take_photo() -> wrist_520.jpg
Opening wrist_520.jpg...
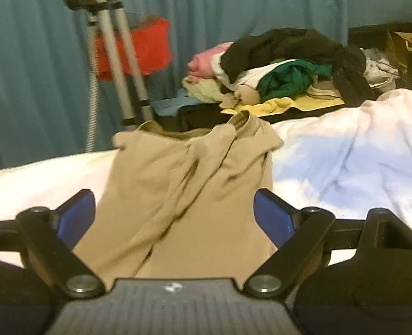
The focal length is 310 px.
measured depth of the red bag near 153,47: 110 cm
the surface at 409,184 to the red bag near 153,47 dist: 100 cm
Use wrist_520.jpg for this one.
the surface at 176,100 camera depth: 135 cm
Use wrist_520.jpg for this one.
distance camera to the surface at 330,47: 109 cm
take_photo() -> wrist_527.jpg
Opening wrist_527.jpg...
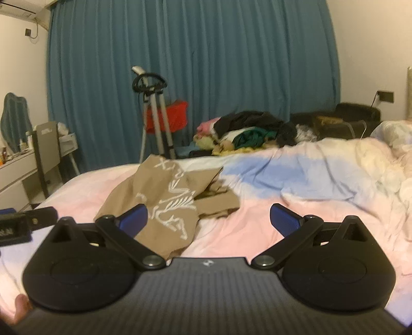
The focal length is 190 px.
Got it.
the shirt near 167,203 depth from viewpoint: 39 cm
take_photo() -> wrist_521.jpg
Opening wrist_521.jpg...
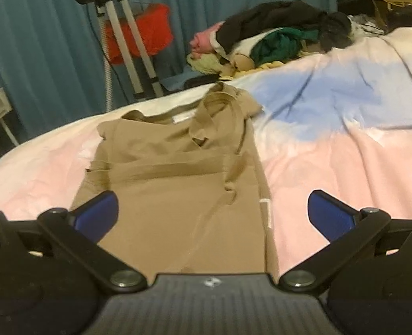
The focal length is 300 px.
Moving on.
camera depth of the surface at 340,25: 109 cm
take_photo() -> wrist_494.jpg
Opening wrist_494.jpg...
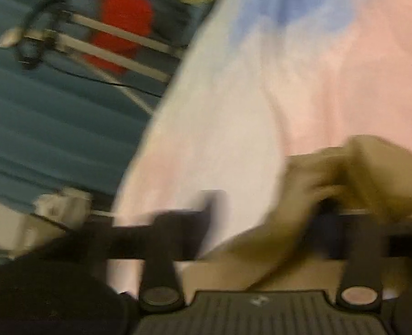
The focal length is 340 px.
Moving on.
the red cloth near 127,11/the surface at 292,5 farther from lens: The red cloth near 127,11
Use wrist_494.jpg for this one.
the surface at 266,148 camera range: 28 cm
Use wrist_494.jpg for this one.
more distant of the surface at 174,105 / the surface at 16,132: The surface at 16,132
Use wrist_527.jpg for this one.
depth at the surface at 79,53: 140 cm
